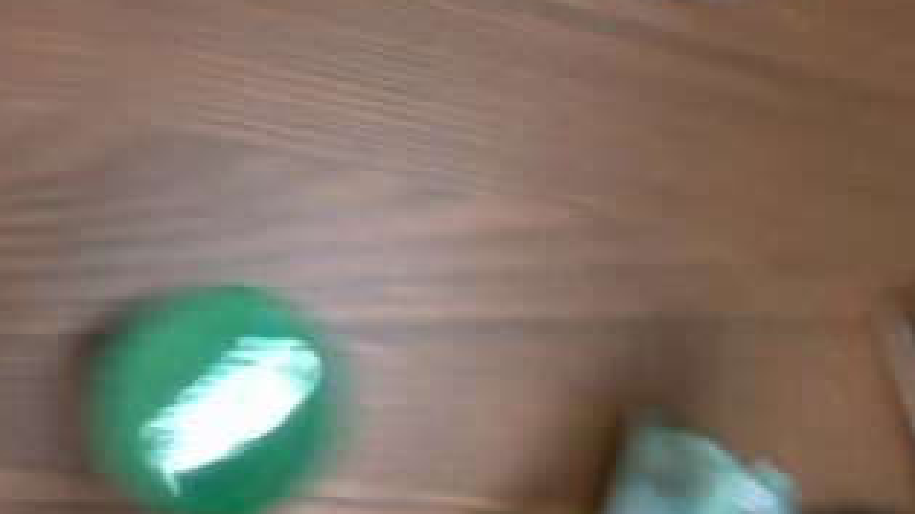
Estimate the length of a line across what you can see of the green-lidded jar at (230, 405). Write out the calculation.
Real size ≈ 6.6 cm
Endpoints: (91, 405), (338, 405)
Size in pixels = 338 - 91 = 247 px
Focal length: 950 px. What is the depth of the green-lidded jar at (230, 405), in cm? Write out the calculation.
Distance from the camera = focal length * real size / size in pixels = 950 * 6.6 / 247 = 25.4 cm
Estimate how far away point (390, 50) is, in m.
0.38
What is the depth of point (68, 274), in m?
0.33
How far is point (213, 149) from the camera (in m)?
0.35
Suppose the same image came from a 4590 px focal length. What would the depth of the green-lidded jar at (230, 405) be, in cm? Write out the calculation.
Distance from the camera = focal length * real size / size in pixels = 4590 * 6.6 / 247 = 122.6 cm
